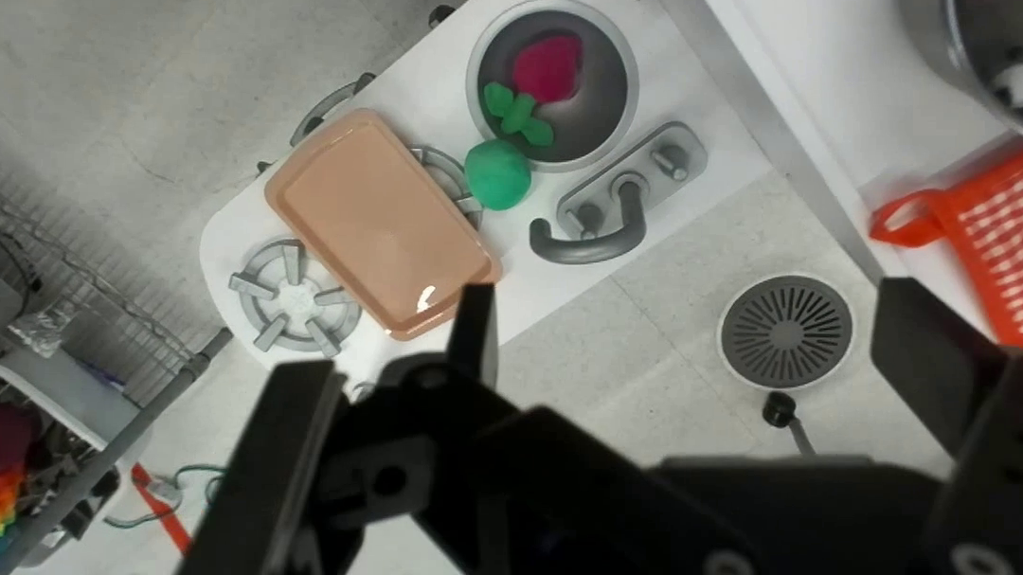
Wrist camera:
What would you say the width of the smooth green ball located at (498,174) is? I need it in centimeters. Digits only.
6.8

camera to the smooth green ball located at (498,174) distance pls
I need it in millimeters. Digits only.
648

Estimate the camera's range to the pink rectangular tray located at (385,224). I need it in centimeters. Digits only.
69.7

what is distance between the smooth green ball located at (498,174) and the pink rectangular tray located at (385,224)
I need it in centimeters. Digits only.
13.6

